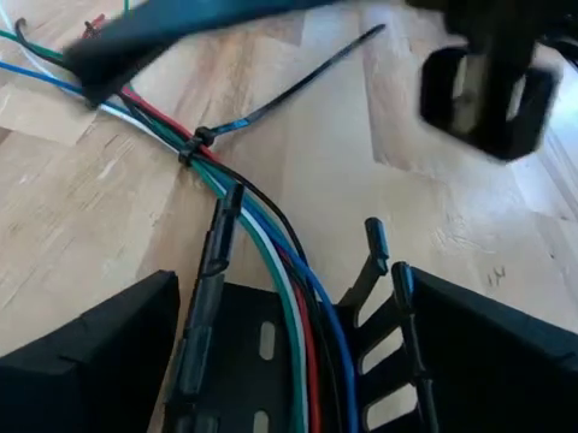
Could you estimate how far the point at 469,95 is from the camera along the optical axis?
0.17 meters

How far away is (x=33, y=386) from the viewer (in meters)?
0.05

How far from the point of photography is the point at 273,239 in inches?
5.75

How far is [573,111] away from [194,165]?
318mm

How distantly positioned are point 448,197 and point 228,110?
4.77 inches

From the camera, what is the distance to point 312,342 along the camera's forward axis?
12.4 cm

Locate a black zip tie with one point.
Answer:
[198,142]

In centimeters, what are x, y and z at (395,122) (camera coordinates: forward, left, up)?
(23.9, -6.3, 5.7)

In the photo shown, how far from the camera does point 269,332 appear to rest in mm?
127

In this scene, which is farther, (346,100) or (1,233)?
(346,100)

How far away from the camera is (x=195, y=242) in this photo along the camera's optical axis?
0.14 meters

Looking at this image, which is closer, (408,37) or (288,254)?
(288,254)

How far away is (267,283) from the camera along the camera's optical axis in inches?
5.47

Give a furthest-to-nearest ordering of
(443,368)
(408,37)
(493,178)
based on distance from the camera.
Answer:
(408,37) > (493,178) > (443,368)

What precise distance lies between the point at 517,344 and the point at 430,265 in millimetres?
104

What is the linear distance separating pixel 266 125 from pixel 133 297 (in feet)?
0.45

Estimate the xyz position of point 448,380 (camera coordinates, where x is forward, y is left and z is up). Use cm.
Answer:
(8.6, -3.4, -3.6)

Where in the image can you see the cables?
(267, 260)

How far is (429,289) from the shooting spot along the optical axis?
94 millimetres
